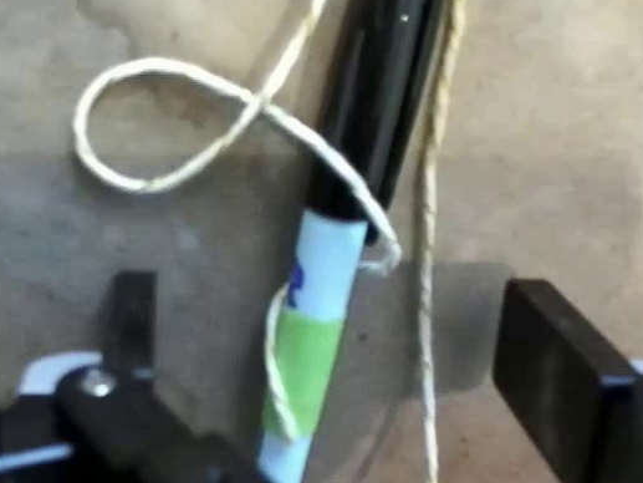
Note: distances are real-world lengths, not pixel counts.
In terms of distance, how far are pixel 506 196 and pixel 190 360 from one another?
2.61 inches

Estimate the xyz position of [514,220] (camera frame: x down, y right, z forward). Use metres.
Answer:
(-0.004, 0.035, 0.178)

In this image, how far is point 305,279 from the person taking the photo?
16.4 cm

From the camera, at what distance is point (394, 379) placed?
18.7 centimetres

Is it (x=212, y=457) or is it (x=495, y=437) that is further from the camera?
(x=495, y=437)

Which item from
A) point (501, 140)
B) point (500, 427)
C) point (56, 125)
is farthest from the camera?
point (500, 427)

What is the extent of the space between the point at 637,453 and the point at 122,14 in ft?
0.32

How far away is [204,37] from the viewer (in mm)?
150

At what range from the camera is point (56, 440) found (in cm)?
11.3

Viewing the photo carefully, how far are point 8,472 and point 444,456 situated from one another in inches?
4.41

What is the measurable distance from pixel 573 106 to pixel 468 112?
0.063ft

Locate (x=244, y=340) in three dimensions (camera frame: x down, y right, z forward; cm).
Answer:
(1.9, -1.5, 17.6)

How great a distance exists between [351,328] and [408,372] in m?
0.02

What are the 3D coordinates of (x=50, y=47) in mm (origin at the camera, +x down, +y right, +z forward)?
(-32, -44, 145)

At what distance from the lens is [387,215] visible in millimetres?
171

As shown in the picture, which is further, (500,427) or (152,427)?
(500,427)

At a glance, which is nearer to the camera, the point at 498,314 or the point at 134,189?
the point at 134,189

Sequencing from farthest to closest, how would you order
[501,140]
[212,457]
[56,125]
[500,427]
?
[500,427] → [501,140] → [56,125] → [212,457]

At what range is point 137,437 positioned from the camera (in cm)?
10.5

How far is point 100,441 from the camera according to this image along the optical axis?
105 millimetres

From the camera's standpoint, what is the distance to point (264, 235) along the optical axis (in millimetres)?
167

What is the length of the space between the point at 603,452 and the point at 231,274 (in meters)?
0.07

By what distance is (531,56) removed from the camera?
0.17m
